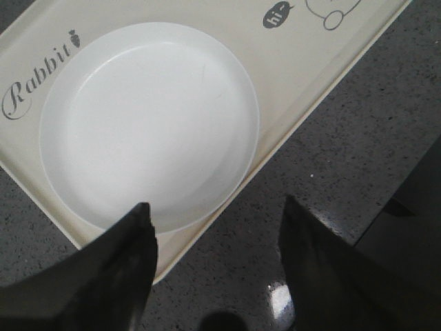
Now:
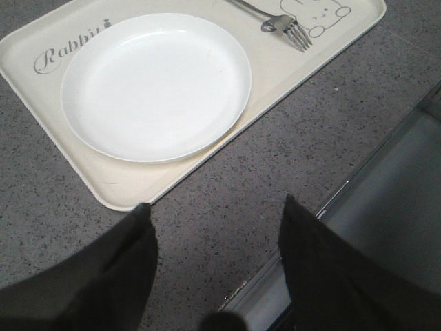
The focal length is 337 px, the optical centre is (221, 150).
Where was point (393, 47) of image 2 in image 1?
[429, 33]
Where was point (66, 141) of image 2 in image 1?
[60, 204]
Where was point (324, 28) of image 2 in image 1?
[343, 14]
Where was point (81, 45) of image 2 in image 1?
[50, 73]
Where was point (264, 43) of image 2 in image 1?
[268, 44]
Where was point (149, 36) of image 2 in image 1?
[128, 52]
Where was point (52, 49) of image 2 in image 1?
[18, 83]
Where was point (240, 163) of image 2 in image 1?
[254, 213]
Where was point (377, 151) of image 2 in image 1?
[408, 181]
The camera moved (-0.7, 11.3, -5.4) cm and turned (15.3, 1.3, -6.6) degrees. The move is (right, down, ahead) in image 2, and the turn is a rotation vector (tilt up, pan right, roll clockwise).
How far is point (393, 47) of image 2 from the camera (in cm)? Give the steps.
In image 1: (429, 33)
Lens distortion: small
Corrected for the turn = (429, 33) rotated by (-15.3, -1.3, 6.6) degrees = (416, 150)
Shift in y = 150 - 47 = 103 px
Pixels from centre = 150 - 150 = 0 px
Depth = (focal length × move down - pixels from centre × move ahead) / shift = (337 × 11.3 - 0 × (-5.4)) / 103 = (3808.1 - 0) / 103 = 3808.1 / 103 = 37.0 cm
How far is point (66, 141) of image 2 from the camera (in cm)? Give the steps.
In image 1: (60, 204)
Lens distortion: small
Corrected for the turn = (60, 204) rotated by (-15.3, -1.3, 6.6) degrees = (27, 282)
Shift in y = 282 - 141 = 141 px
Pixels from centre = 282 - 150 = 132 px
Depth = (focal length × move down - pixels from centre × move ahead) / shift = (337 × 11.3 - 132 × (-5.4)) / 141 = (3808.1 - (-712.8)) / 141 = 4520.9 / 141 = 32.1 cm
